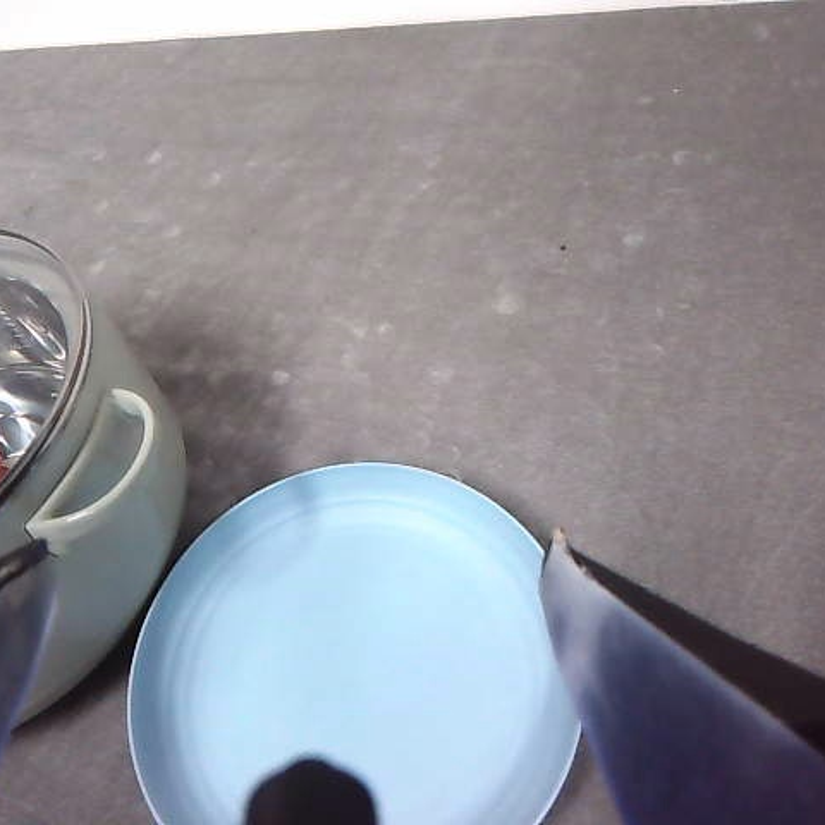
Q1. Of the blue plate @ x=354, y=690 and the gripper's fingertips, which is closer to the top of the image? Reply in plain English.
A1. The gripper's fingertips are closer to the top edge than the blue plate @ x=354, y=690.

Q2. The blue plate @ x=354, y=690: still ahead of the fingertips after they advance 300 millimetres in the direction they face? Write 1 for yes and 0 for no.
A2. 0

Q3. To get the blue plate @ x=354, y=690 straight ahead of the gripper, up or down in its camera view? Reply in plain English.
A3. Shift down.

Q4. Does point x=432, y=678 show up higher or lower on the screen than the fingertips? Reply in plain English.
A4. In the image, point x=432, y=678 appears lower than the fingertips.

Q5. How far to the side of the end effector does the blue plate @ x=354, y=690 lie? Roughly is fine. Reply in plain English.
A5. Looks like 25 millimetres to the right.

